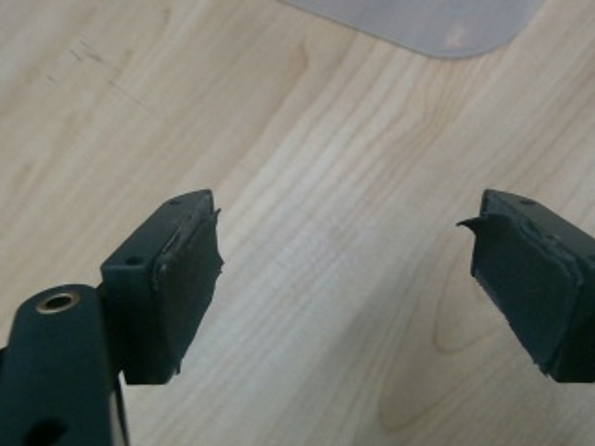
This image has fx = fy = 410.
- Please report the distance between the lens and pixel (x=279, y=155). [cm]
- About 17.4 centimeters.
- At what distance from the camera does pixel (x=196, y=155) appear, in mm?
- About 190 millimeters.
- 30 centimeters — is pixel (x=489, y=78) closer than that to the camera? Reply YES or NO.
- YES.
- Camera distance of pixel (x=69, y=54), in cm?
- About 25.4 centimeters.
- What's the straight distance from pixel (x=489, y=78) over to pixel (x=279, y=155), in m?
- About 0.089 meters.
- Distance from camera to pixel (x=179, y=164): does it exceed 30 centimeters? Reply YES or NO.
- NO.
